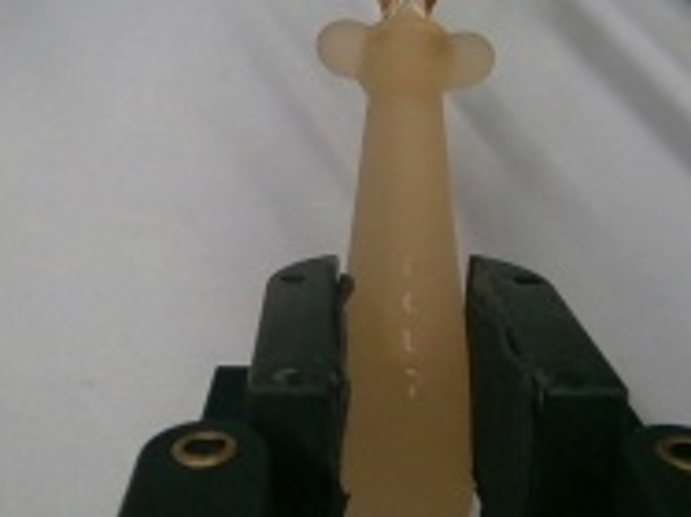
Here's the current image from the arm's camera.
i need the depth for the small spoon at (408, 190)
Answer: 3.8 in
How far away does point (482, 433) sit from the point where this was shot?
Answer: 3.2 in
Would point (533, 492) be more than 7 in from the camera in this shot?
Answer: no
